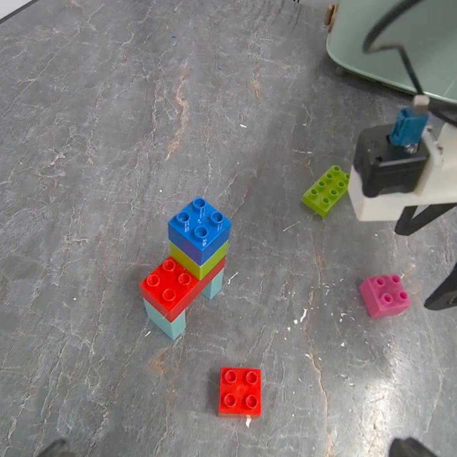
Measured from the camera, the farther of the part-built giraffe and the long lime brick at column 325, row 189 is the long lime brick.
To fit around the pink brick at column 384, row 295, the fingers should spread 3.8 centimeters.
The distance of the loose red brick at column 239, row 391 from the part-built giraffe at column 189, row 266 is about 9.6 centimeters.
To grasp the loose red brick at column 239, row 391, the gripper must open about 3.2 centimeters.
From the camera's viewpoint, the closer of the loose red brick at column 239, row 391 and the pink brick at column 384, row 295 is the loose red brick.
